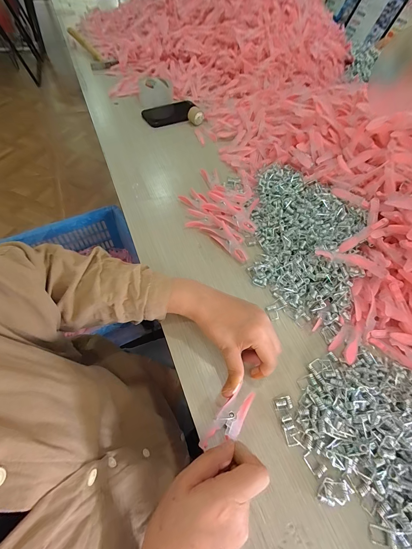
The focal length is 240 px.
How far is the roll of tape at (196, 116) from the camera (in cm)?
62.4
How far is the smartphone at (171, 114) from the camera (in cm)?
63.7
